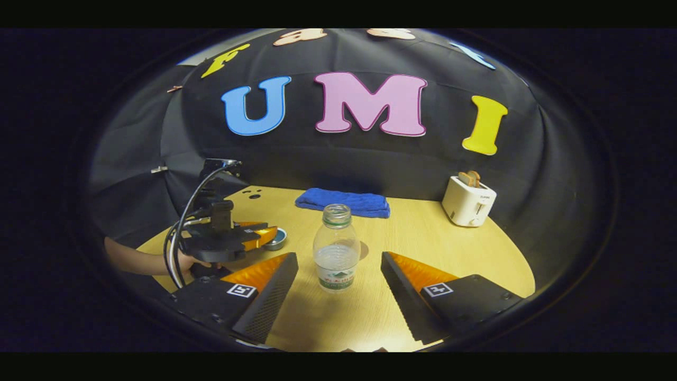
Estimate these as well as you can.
The spot at 274,266 is how far from the camera (meters)?
Answer: 0.113 m
What depth would a depth sensor at the camera report for the spot at 295,297 (meters)?
Answer: 0.243 m
Depth of the spot at 349,306 from the viewer (meters)?
Answer: 0.227 m
How far is the spot at 363,242 beyond the spot at 290,298 as seen from the camera (meters)?
Answer: 0.185 m
